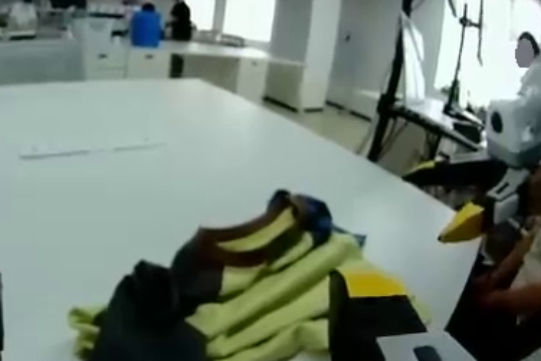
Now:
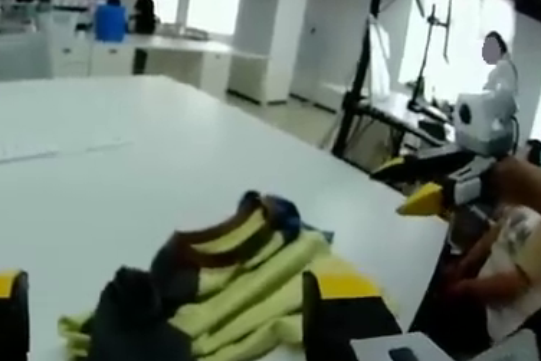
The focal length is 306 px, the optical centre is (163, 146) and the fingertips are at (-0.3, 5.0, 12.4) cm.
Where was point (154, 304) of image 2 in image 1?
[172, 301]
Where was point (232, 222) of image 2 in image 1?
[260, 220]
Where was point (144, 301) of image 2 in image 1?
[162, 297]
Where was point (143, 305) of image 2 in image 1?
[160, 302]
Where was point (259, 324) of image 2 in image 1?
[282, 328]
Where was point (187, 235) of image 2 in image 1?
[213, 231]
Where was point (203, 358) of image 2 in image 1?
out of view
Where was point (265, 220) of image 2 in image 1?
[295, 220]
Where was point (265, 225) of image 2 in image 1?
[294, 224]
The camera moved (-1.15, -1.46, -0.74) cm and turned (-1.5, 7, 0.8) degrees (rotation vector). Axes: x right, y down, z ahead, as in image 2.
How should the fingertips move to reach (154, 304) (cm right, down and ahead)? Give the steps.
Same point in image 1: (172, 301)
Lens distortion: too large to triangulate
Depth by eye ≈ 24.3 cm
Right of the camera ≈ -0.8 cm
Down from the camera ≈ 13.8 cm
Offset = (right, down, depth) - fingertips = (-0.8, 13.8, 24.3) - (-0.3, 5.0, 12.4) = (-0.5, 8.8, 11.9) cm
Would the fingertips close on that exact spot? no
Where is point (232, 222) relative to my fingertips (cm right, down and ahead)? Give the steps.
Same point in image 1: (260, 220)
Lens distortion: too large to triangulate
Depth by eye ≈ 35.9 cm
Right of the camera ≈ 8.3 cm
Down from the camera ≈ 9.2 cm
Offset = (right, down, depth) - fingertips = (8.3, 9.2, 35.9) - (-0.3, 5.0, 12.4) = (8.6, 4.2, 23.5) cm
Would the fingertips close on that exact spot? no
